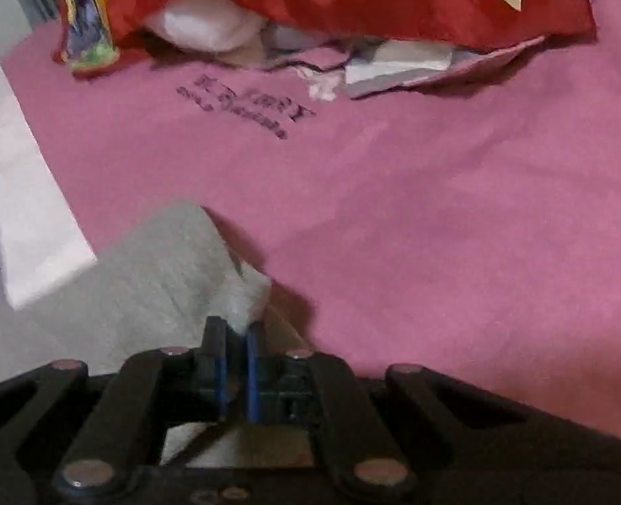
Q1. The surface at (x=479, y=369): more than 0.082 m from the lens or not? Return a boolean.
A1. true

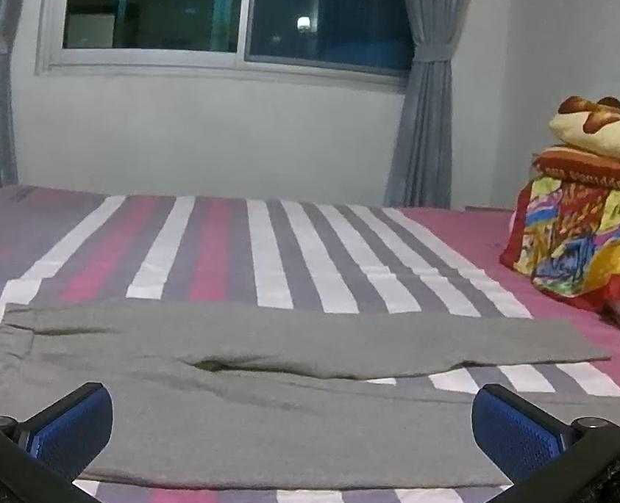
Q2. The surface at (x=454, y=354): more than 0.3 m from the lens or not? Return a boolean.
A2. true

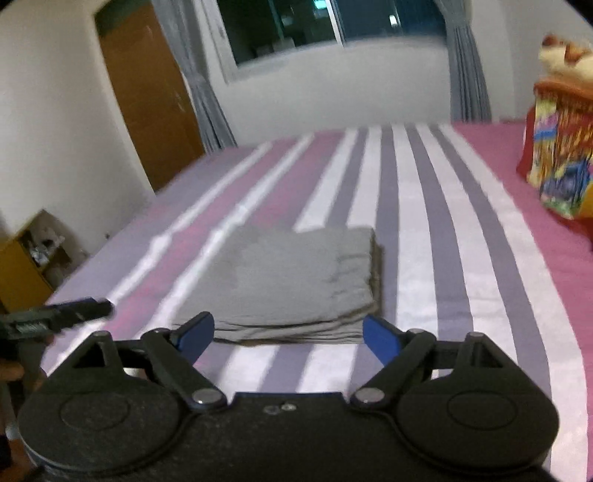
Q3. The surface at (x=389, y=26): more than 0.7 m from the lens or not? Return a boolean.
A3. true

